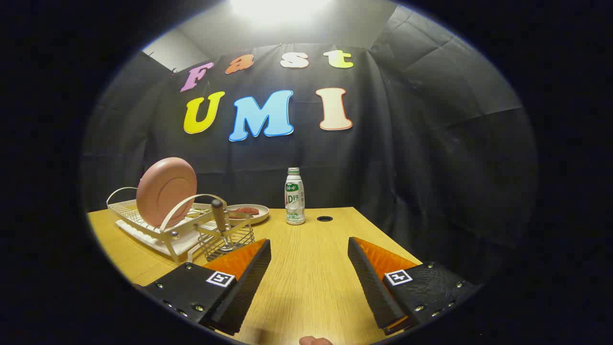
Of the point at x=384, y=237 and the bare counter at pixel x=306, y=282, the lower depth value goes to the bare counter at pixel x=306, y=282.
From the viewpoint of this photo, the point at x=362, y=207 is 72 cm away.
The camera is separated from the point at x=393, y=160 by 70 cm.
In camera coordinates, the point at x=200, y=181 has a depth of 70 cm.
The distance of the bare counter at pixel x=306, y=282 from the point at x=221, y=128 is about 86 cm.
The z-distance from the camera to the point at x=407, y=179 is 62 cm.
